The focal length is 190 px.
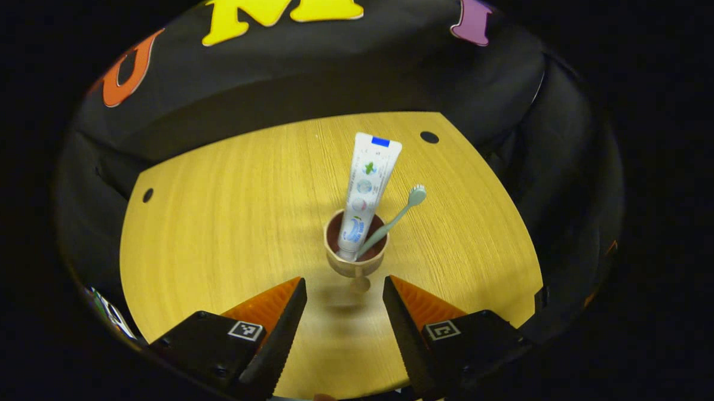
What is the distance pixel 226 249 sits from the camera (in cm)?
23.7

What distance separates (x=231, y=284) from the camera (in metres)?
0.209

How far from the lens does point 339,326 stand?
0.660ft

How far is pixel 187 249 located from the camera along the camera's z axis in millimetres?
233

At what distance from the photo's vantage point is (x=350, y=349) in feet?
0.589

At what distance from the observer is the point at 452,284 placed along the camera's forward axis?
23.4cm

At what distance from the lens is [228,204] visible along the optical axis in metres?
0.280

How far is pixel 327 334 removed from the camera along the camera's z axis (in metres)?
0.193

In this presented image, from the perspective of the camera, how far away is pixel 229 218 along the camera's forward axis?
26.6 centimetres
